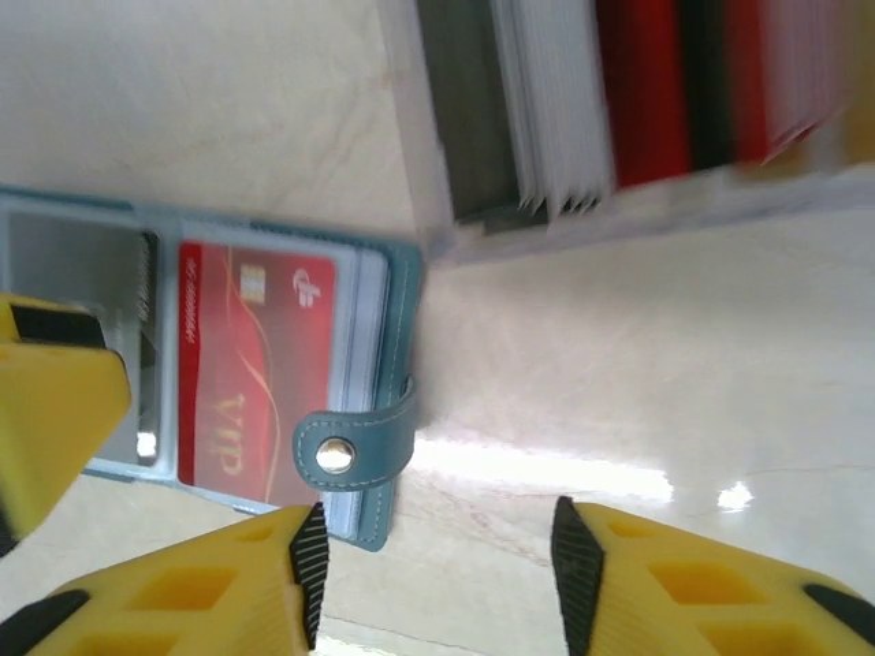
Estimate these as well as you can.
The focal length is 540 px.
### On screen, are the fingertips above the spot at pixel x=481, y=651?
yes

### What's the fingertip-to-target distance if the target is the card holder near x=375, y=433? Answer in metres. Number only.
0.053

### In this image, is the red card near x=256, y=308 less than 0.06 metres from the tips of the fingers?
no

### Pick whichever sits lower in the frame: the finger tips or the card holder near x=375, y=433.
the finger tips

